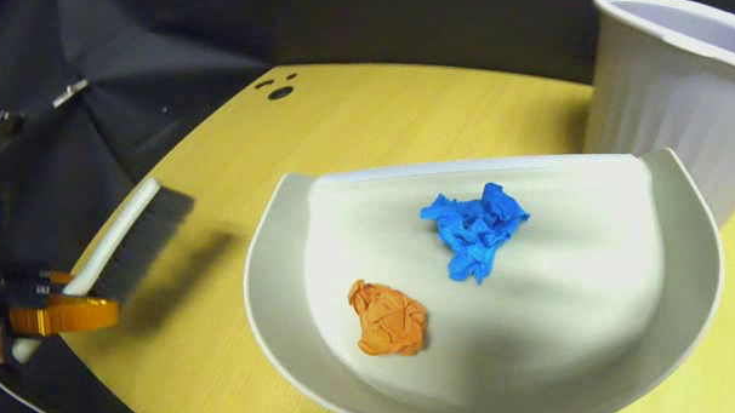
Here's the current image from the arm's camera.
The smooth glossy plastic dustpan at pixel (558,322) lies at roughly 0.128 m from the camera.
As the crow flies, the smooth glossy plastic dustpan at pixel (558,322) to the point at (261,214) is 0.264 m.
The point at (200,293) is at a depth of 0.286 m.
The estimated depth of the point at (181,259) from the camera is 0.320 m.
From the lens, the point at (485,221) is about 0.162 m away.
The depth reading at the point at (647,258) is 0.128 m.
